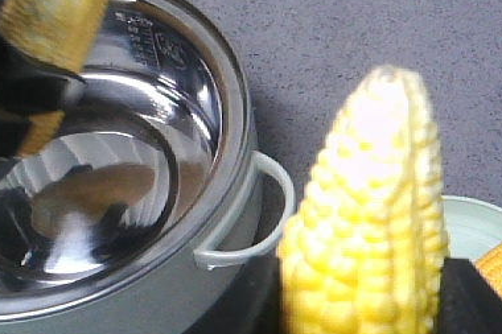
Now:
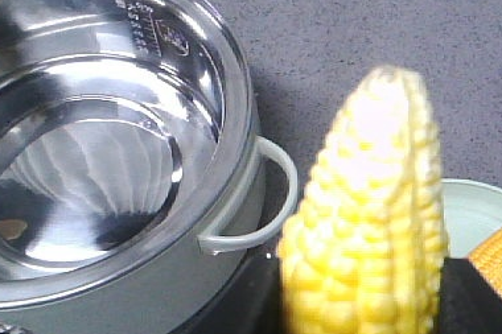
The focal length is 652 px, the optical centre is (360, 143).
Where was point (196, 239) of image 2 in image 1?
[192, 254]
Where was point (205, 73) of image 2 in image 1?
[204, 87]
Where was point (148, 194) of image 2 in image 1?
[144, 207]
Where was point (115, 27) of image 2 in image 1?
[115, 39]
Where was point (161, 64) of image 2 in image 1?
[160, 77]
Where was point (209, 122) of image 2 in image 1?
[207, 135]
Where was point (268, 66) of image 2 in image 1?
[267, 80]
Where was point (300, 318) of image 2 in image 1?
moved
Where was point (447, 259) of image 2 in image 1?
on the gripper
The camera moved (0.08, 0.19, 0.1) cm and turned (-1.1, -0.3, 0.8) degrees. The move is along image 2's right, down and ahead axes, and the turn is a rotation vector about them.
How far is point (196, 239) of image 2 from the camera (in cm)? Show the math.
Same point in image 1: (192, 254)
Lens distortion: small
Corrected for the turn = (192, 254) rotated by (1.1, 0.3, -0.8) degrees = (198, 243)
Parallax in y = 243 - 239 = 4 px, too small to triangulate
Depth: about 34.7 cm
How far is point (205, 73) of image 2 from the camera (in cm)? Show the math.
Same point in image 1: (204, 87)
Lens distortion: small
Corrected for the turn = (204, 87) rotated by (1.1, 0.3, -0.8) degrees = (206, 77)
Parallax in y = 77 - 73 = 4 px, too small to triangulate
Depth: about 42.9 cm
